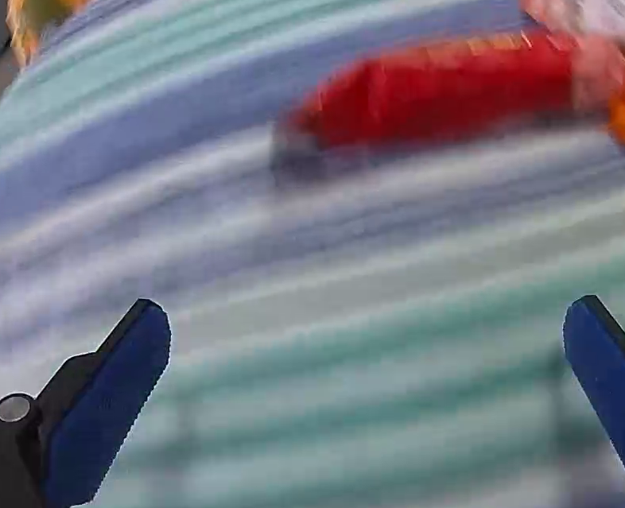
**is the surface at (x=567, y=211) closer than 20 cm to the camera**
yep

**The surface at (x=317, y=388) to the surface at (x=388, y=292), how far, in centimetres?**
Approximately 3.5 cm.

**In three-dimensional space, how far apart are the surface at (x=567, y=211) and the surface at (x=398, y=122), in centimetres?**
They're about 6.1 cm apart.

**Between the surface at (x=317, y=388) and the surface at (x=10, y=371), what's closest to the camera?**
Closer: the surface at (x=317, y=388)

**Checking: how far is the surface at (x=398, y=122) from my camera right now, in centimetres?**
Roughly 14.9 cm from the viewpoint.

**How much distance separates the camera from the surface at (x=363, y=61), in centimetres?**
Roughly 14.4 cm.

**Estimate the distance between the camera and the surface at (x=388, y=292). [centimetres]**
14.2 cm, roughly.

